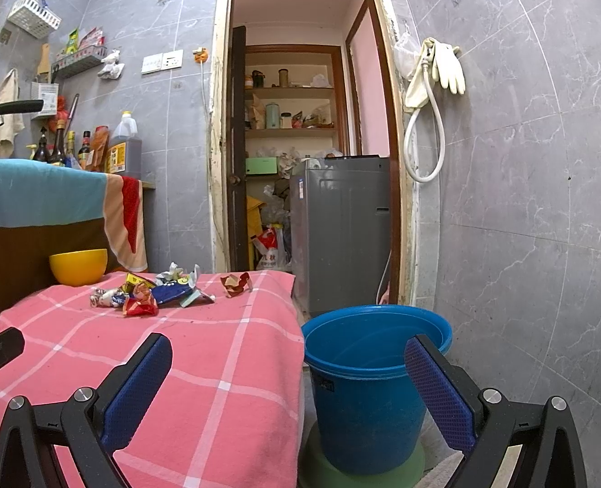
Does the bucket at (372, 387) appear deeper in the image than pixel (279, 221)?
no

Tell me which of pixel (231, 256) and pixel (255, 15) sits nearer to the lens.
pixel (231, 256)

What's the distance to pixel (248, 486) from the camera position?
125 mm

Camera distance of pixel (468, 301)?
812 mm

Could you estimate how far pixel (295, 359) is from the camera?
285 mm

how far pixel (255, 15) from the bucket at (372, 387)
2599 mm

